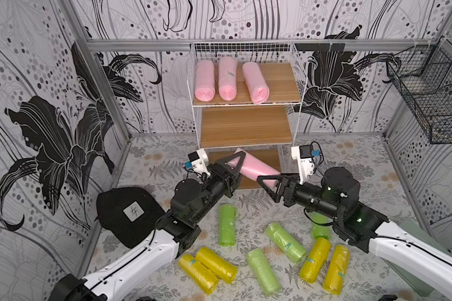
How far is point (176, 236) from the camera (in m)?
0.58
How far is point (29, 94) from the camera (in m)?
0.71
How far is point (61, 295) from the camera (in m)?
0.42
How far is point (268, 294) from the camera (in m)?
0.79
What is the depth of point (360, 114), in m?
1.20
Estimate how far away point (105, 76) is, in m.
1.04
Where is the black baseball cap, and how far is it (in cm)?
(121, 210), 91.5 cm
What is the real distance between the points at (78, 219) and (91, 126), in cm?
33.3
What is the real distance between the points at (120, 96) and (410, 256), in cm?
110.3
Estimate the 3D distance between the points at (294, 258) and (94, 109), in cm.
88.1
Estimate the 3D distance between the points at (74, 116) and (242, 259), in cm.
71.9
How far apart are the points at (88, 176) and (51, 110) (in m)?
0.28
